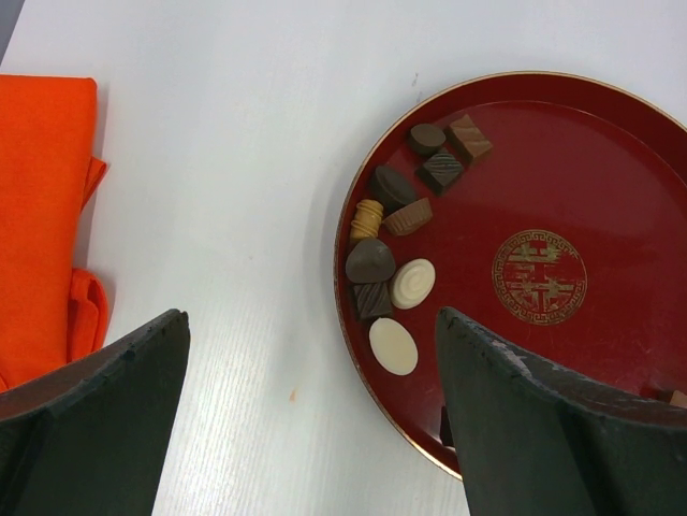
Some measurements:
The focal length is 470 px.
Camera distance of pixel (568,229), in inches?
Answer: 14.0
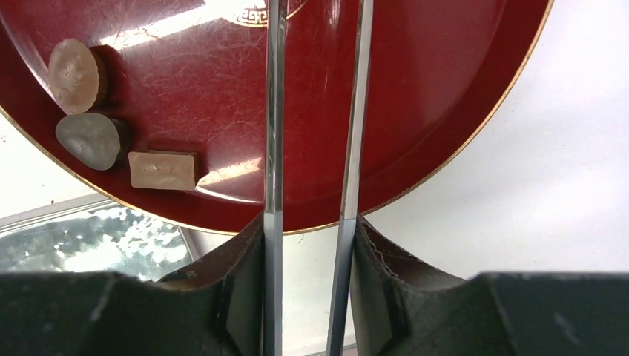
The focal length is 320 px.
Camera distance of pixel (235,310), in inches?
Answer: 2.7
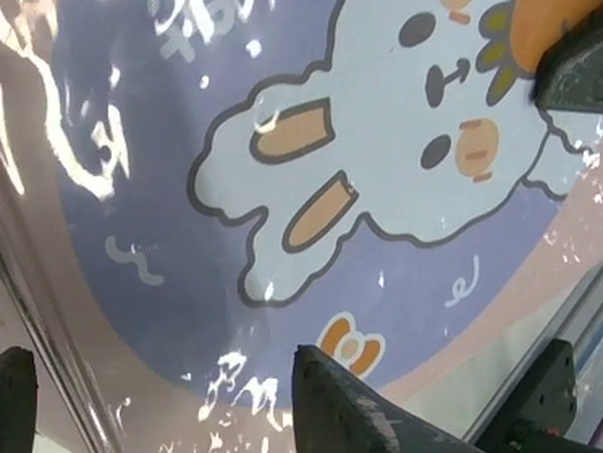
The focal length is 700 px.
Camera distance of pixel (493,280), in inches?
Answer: 8.4
